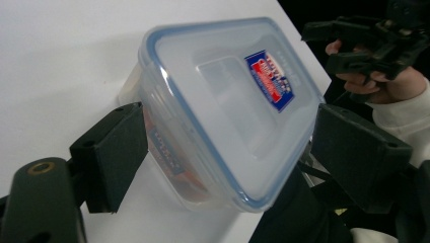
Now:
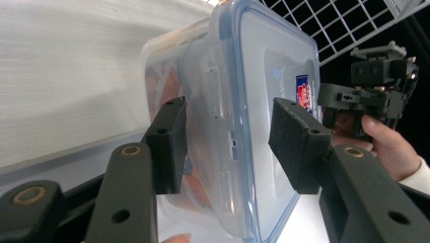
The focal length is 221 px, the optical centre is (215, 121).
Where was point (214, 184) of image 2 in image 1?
moved
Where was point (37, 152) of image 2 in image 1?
out of view
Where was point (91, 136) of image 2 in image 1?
out of view
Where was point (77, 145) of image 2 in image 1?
out of view
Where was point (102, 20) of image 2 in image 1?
out of view
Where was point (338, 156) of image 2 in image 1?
on the gripper
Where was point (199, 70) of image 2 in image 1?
moved
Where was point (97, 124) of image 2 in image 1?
out of view
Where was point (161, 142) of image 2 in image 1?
on the gripper
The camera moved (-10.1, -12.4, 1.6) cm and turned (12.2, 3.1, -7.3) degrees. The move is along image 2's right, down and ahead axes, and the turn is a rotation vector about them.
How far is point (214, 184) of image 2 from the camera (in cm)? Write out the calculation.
Match in image 1: it moved, so can't triangulate
Depth by eye ≈ 9.7 cm
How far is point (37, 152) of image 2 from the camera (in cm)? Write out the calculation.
Match in image 1: out of view, so can't triangulate
Depth by eye ≈ 10.5 cm
